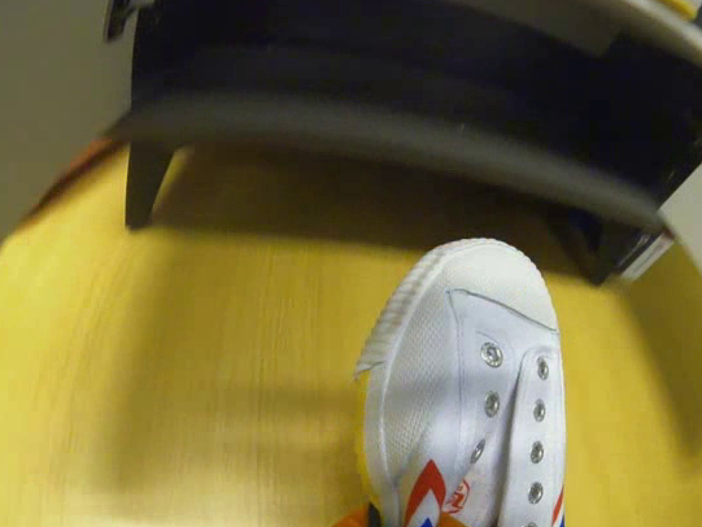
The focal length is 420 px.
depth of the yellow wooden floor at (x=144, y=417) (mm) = 207
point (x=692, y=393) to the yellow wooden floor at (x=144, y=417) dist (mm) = 493
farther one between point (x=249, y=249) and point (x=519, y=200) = point (x=519, y=200)
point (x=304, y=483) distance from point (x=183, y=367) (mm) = 108
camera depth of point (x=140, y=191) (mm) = 290
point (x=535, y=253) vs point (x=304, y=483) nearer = point (x=304, y=483)
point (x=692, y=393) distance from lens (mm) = 305
